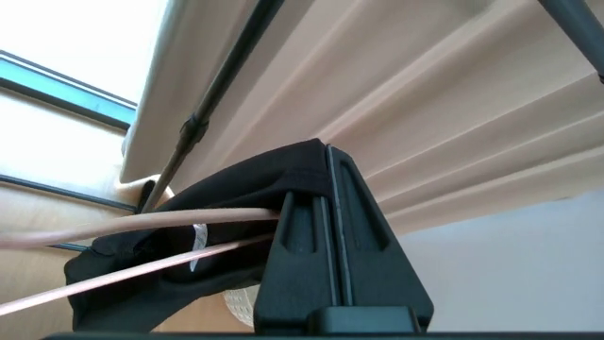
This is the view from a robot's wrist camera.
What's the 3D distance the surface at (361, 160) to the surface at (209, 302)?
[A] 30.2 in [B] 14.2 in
[A] 30.2 in
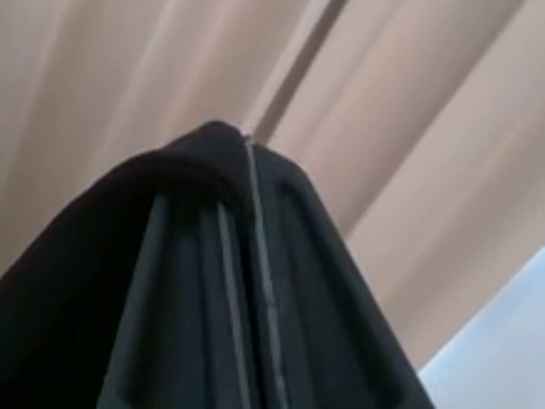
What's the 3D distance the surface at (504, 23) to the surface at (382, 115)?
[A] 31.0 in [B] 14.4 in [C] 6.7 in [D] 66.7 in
[C] 6.7 in
